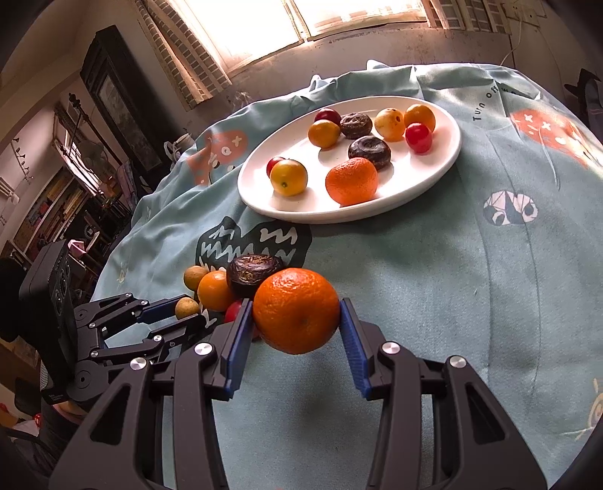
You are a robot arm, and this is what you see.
1. Range to the white plate at pixel [413, 172]?
Roughly 7.5 inches.
2. how wide the large round orange at pixel [296, 303] is?
Roughly 1.7 inches.
3. I'd like the distance from the camera to the dark passion fruit at pixel [248, 271].
Roughly 6.5 inches.
4. What's the z-distance of the red tomato at pixel [419, 138] from the camera?
Roughly 7.3 inches.
